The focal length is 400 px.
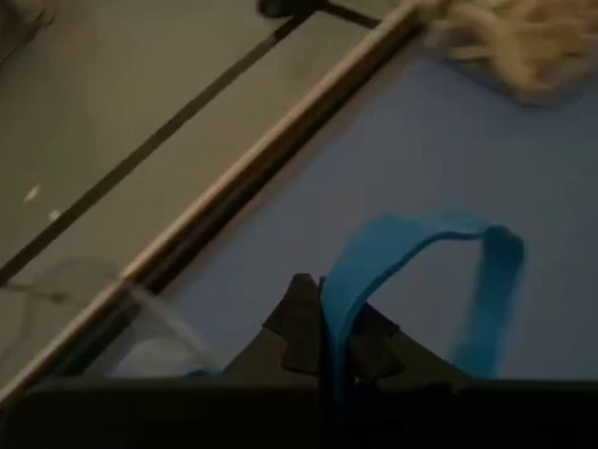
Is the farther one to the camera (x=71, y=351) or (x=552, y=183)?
(x=552, y=183)

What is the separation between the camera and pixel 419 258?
294mm

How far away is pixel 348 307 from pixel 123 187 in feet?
5.128

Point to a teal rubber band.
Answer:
(492, 297)

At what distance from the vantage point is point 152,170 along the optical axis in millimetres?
1511

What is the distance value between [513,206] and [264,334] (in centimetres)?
28.7

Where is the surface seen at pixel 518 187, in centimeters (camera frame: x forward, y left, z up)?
(31.1, -16.7, 2.8)

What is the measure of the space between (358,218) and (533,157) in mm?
146

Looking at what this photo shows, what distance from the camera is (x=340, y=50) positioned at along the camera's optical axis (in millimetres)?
1673

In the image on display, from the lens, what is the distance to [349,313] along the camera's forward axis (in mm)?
82

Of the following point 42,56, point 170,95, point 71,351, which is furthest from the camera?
point 42,56

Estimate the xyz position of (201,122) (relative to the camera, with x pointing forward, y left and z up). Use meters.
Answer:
(1.595, 0.390, 0.404)

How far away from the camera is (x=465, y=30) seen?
1.175 ft

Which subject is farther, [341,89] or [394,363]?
[341,89]

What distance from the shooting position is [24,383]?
27.4 centimetres

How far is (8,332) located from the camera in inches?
49.54

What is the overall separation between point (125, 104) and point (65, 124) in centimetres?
28.0

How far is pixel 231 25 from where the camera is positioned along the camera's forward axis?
6.150ft
